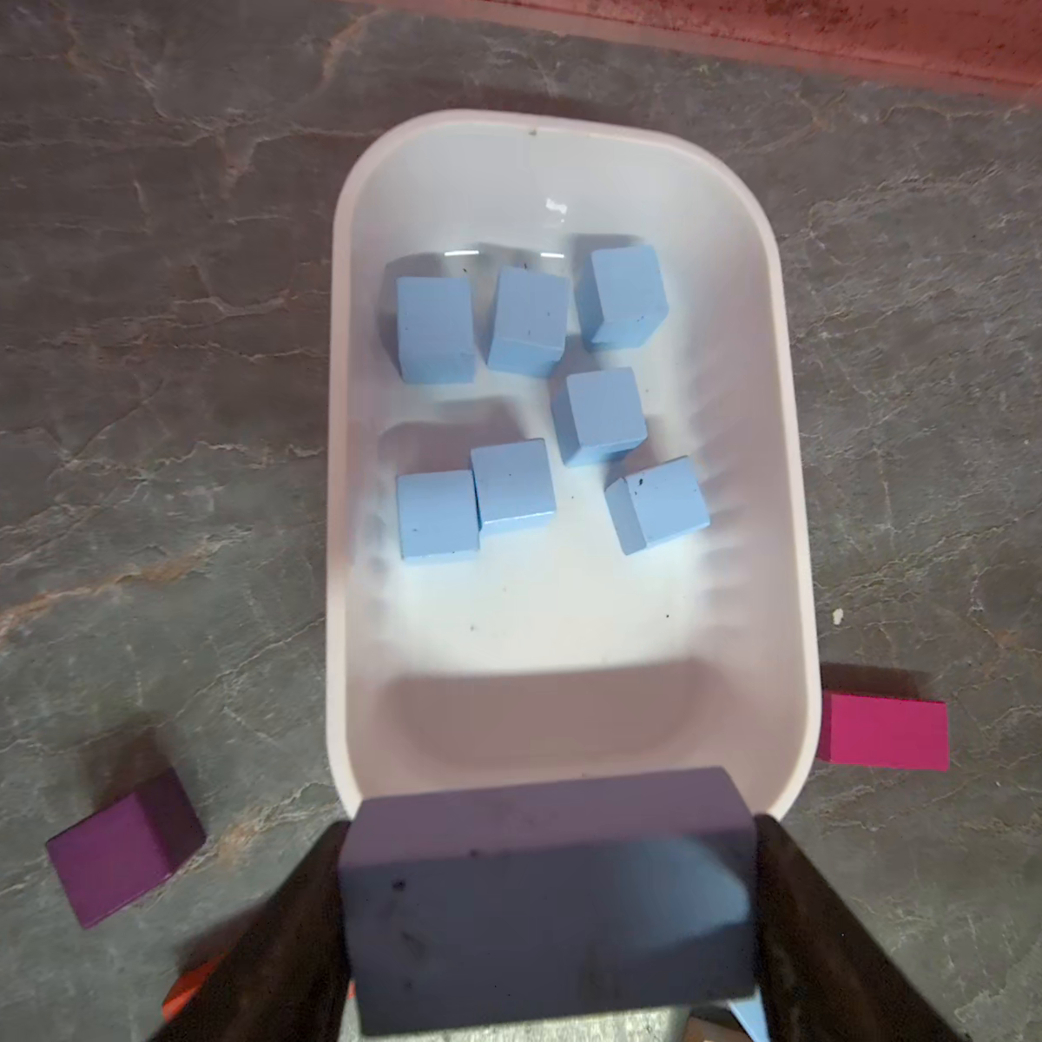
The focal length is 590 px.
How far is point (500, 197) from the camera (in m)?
0.235
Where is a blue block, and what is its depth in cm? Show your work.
Position in the image: (514, 468)
Opposite edges: (507, 444), (520, 528)
Apparent span = sqrt((520 - 507)**2 + (528 - 444)**2) = 85 px
Real span ~ 3.1 cm
Depth = focal length * real span / apparent span = 590 * 3.1 / 85 = 21.5 cm
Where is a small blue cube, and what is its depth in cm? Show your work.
Position in the image: (658, 508)
Opposite edges: (645, 470), (668, 540)
Apparent span = sqrt((668 - 645)**2 + (540 - 470)**2) = 74 px
Real span ~ 2.8 cm
Depth = focal length * real span / apparent span = 590 * 2.8 / 74 = 22.3 cm
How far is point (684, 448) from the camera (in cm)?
27.1
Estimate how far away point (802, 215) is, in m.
0.311
